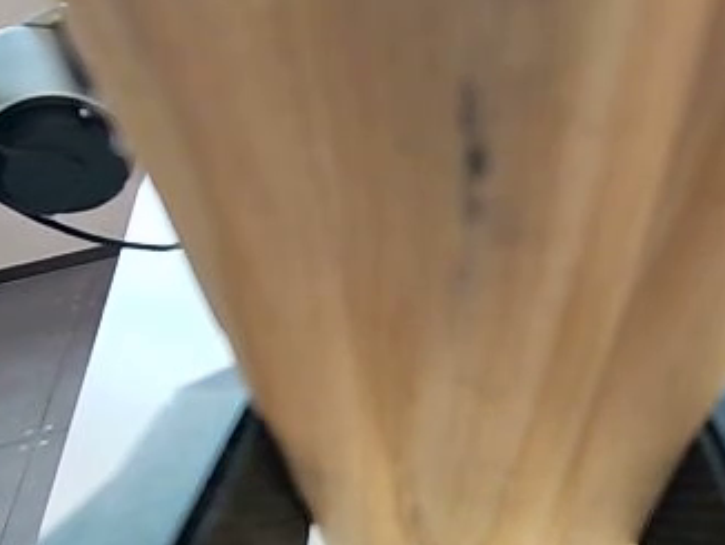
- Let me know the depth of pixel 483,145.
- 51 mm
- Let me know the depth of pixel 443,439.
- 65 mm
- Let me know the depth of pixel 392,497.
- 73 mm
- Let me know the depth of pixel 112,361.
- 441 mm
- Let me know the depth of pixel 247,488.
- 66 mm
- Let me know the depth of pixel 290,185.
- 57 mm
